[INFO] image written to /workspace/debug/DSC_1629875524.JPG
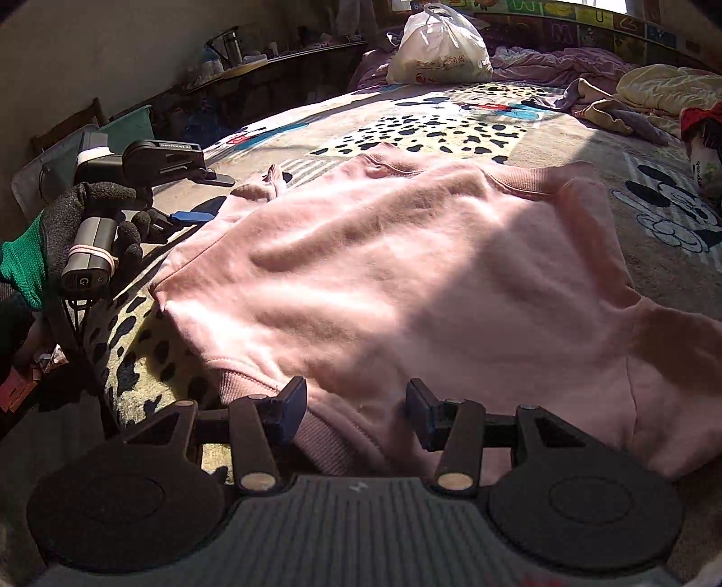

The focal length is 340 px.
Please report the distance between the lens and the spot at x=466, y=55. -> 836 mm
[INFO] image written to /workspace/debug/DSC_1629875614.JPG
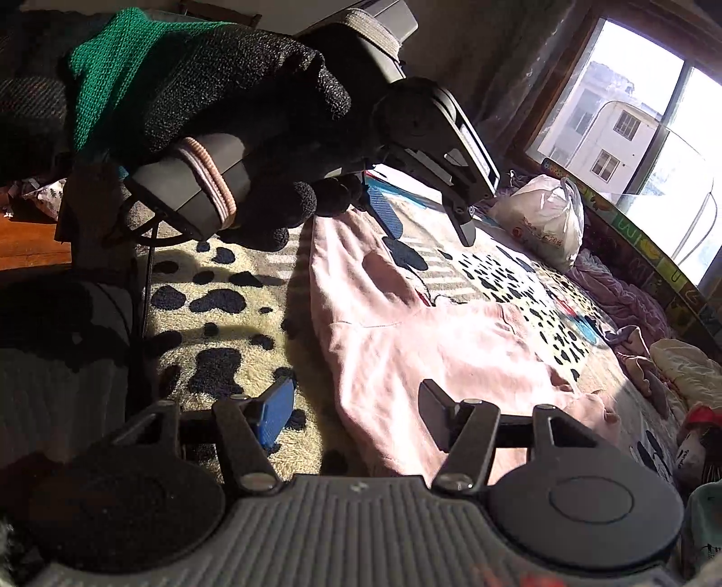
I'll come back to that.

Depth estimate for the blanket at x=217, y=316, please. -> 222 mm
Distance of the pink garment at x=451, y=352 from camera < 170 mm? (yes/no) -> No
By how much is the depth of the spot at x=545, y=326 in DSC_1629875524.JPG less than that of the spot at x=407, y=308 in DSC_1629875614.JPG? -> 117 mm
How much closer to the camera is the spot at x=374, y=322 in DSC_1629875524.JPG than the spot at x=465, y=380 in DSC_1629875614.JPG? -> 63 mm
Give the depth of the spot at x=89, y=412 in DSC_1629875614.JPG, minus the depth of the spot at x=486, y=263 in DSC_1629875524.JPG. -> -101 mm
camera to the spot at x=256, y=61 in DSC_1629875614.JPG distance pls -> 101 mm
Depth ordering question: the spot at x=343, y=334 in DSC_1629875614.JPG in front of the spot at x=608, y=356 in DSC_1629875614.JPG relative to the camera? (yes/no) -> Yes
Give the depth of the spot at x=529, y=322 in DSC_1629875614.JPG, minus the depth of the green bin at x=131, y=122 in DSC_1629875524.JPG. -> -485 mm
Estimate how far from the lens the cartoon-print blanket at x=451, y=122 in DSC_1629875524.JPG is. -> 530 mm
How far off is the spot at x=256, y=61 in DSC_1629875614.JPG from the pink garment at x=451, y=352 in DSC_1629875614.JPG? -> 273 mm
